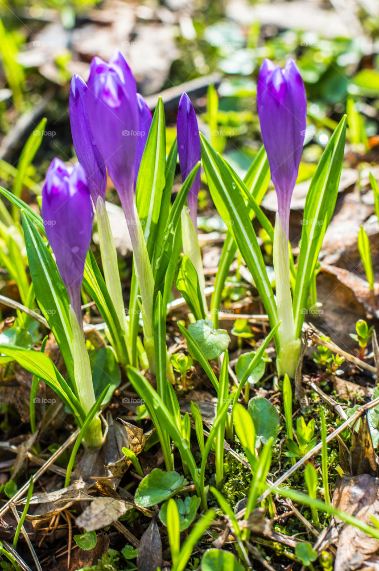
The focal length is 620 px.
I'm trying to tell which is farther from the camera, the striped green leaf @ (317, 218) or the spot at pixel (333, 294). spot at pixel (333, 294)
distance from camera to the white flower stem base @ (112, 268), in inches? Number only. 8.1
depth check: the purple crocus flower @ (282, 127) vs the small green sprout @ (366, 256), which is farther small green sprout
